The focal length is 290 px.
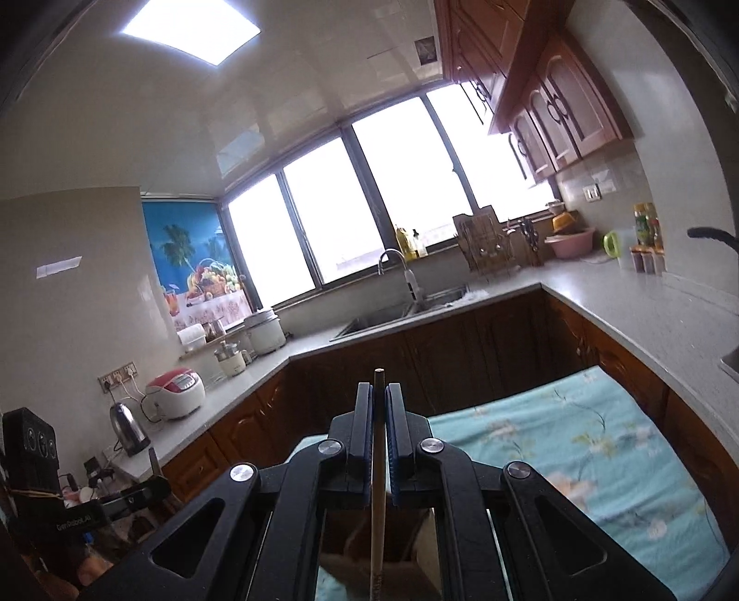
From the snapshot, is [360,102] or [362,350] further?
[360,102]

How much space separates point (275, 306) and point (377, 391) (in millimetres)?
2333

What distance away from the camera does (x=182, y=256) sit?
1739mm

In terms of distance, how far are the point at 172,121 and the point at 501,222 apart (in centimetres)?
206.2

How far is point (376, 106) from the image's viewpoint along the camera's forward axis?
171.5 cm

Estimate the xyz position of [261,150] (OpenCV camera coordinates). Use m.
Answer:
(-0.880, -1.291, 1.802)

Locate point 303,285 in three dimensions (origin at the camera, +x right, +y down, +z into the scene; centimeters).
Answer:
(-59.3, -25.5, 228.5)

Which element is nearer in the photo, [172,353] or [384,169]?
[172,353]

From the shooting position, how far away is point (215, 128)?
1.247 metres

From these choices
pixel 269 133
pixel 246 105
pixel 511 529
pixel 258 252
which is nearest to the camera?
pixel 511 529

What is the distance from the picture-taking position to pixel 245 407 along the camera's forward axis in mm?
1208

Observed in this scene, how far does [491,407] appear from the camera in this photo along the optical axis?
556 mm

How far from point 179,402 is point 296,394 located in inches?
27.43

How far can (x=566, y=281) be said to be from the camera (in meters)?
0.996

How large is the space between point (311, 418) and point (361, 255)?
120.9cm

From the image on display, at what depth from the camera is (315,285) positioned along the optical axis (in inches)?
87.90

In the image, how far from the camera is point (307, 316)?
2.177 metres
